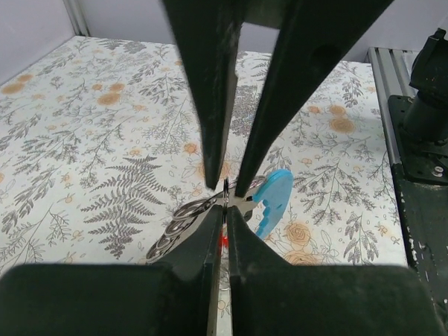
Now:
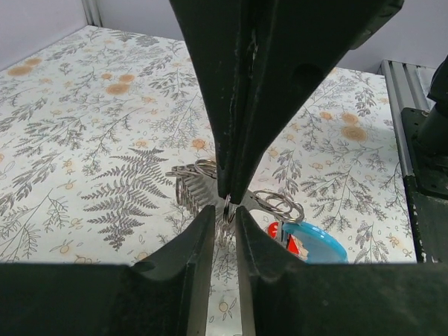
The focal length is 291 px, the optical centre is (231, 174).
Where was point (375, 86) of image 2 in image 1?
[362, 75]
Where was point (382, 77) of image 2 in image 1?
[369, 65]
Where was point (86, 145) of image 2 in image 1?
[82, 158]
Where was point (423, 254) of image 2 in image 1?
[411, 240]
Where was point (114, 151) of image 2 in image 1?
[109, 162]
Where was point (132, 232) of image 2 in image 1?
[131, 239]
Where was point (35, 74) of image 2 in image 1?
[27, 91]
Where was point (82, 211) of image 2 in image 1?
[83, 223]
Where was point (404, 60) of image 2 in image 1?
[390, 46]
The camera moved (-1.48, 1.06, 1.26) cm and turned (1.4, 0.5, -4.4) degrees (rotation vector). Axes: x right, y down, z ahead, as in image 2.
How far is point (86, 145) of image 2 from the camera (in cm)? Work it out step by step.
Same point in image 1: (82, 158)
Lens distortion: small
Without the rotation = (82, 158) rotated by (-1.4, -0.5, 4.4) degrees = (80, 154)
Parallax in y = 154 - 145 = 9 px, too small to triangulate
Depth by eye ≈ 39.9 cm
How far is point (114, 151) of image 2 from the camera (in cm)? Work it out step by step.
Same point in image 1: (109, 162)
Lens distortion: small
Without the rotation = (109, 162) rotated by (-1.4, -0.5, 4.4) degrees = (107, 160)
Parallax in y = 160 - 151 = 9 px, too small to triangulate
Depth by eye ≈ 39.3 cm
